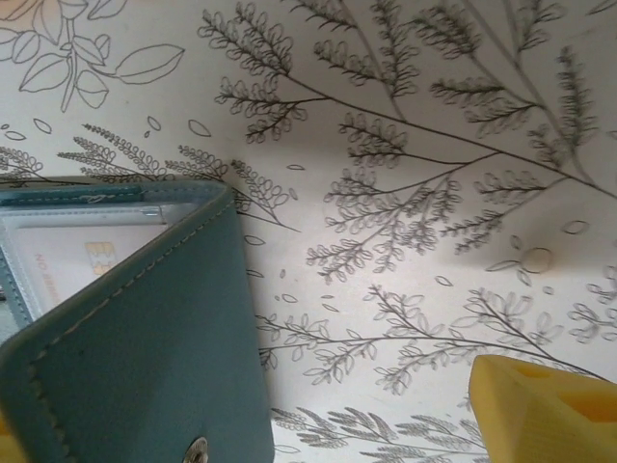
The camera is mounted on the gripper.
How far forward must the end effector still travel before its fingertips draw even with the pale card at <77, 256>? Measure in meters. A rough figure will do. 0.03 metres
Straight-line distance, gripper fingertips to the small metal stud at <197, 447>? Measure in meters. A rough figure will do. 0.04 metres
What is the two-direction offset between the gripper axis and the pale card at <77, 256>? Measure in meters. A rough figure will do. left: 0.07 metres, then up: 0.01 metres
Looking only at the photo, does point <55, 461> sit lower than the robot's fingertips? yes
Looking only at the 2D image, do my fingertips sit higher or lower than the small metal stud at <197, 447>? higher
